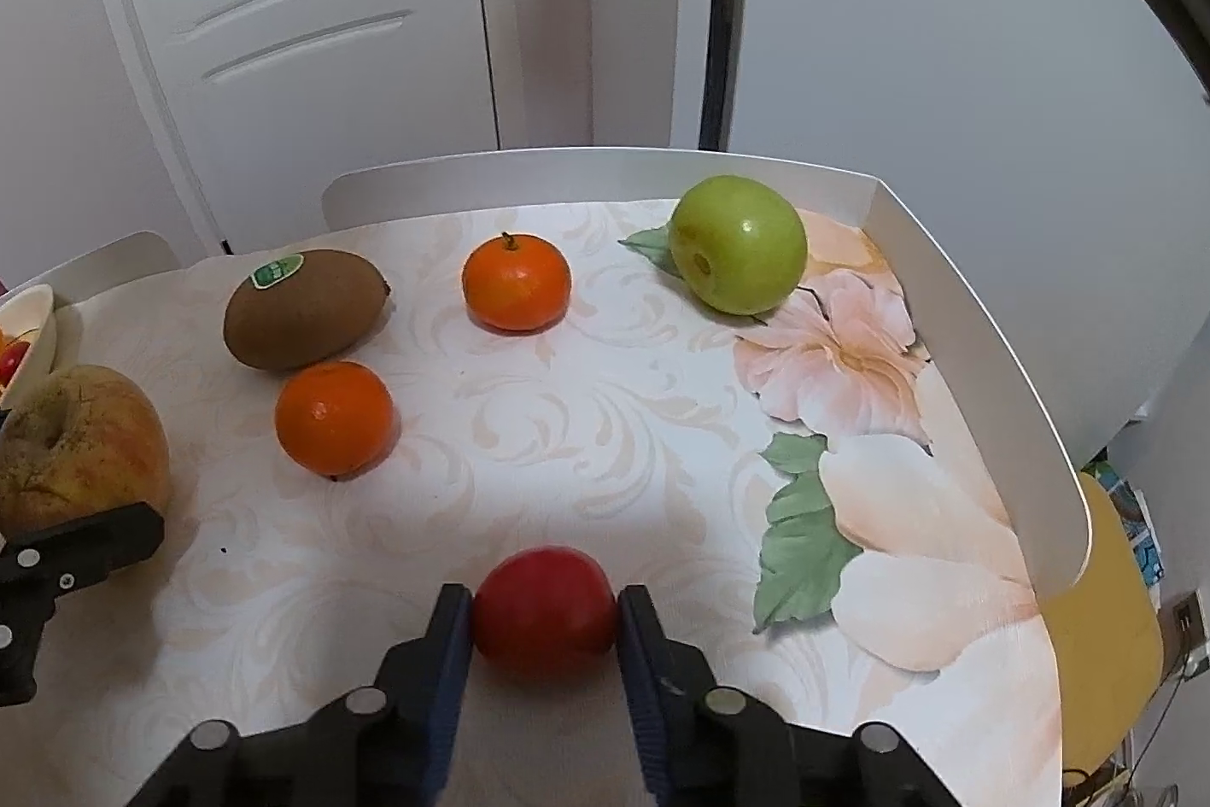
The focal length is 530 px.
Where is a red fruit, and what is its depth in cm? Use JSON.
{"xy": [545, 613], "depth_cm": 10.7}
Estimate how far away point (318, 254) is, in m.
0.169
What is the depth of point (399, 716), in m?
0.077
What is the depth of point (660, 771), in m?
0.070
